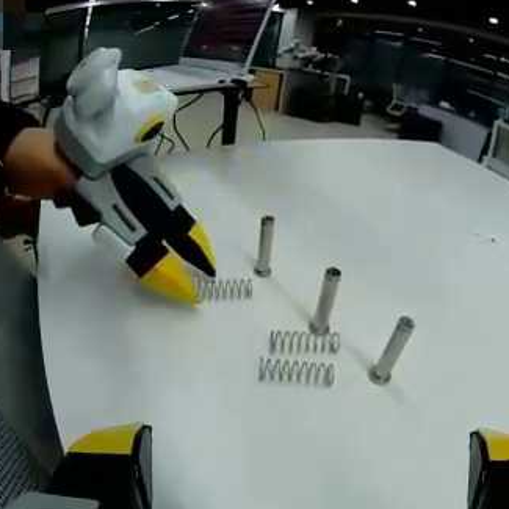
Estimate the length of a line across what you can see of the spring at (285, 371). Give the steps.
Physical size ~ 5.4 cm
Edge pixels: (259, 369), (334, 375)
Apparent size = sqrt((334 - 259)**2 + (375 - 369)**2) = 75 px
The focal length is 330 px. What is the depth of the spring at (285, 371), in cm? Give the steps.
Distance from the camera = focal length * physical size / apparent size = 330 * 5.4 / 75 = 23.8 cm
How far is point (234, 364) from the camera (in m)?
0.230
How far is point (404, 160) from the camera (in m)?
0.759
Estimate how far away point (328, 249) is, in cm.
36.7
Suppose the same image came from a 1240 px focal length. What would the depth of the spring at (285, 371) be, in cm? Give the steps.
Distance from the camera = focal length * physical size / apparent size = 1240 * 5.4 / 75 = 89.3 cm
